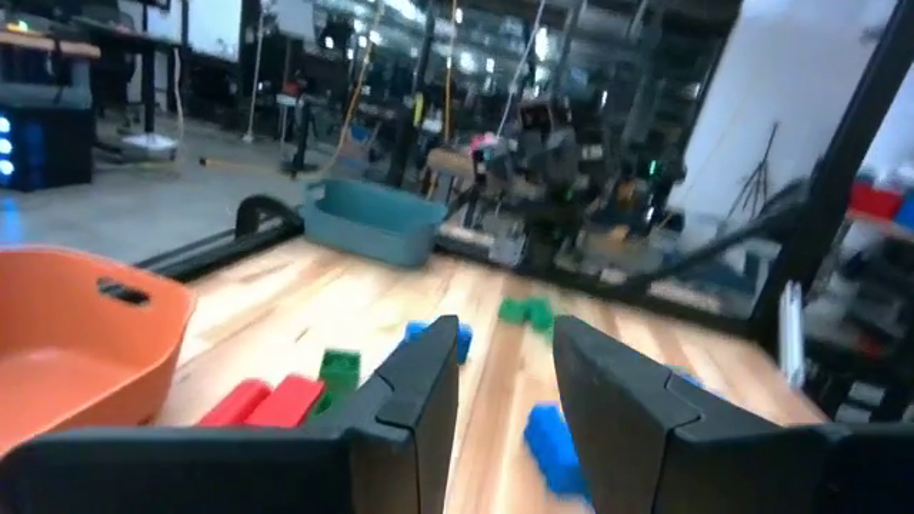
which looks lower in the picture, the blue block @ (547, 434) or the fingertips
The blue block @ (547, 434) is lower in the picture.

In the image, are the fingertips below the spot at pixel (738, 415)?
No.

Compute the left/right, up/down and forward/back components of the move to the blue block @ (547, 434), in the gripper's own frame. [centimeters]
Shift 5.4 centimeters right, 18.6 centimeters down and 18.6 centimeters forward.

